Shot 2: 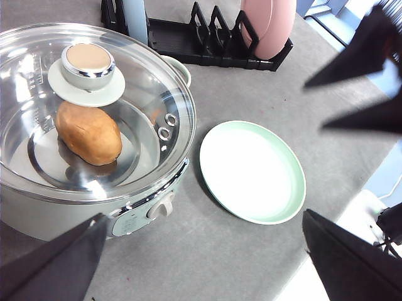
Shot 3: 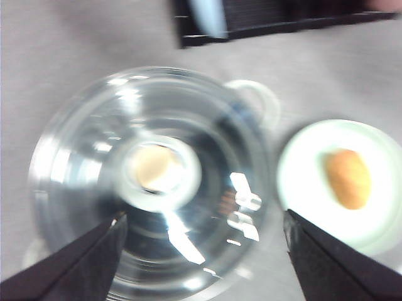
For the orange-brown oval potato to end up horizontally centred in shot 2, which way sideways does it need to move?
right
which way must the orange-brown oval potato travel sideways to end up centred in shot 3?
left
